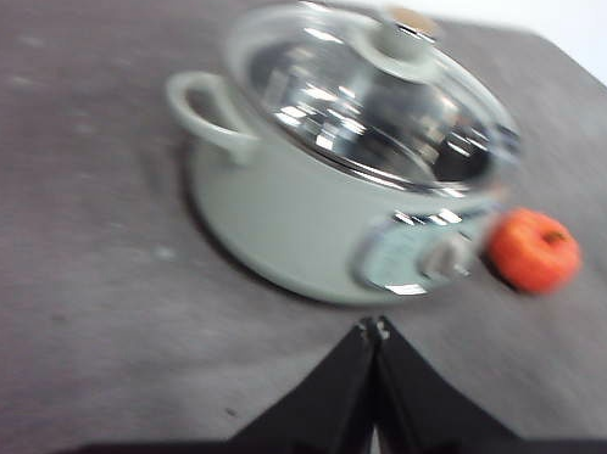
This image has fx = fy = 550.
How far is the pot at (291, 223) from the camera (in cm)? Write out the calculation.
Real size: about 24.2 cm
Edges: (234, 24), (449, 281)
Size in pixels = sqrt((449 - 234)^2 + (281 - 24)^2) = 335 px
Depth = focal length * real size / size in pixels = 550 * 24.2 / 335 = 39.7 cm
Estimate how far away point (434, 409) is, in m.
0.09
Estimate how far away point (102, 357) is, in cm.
34.0
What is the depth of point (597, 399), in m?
0.46
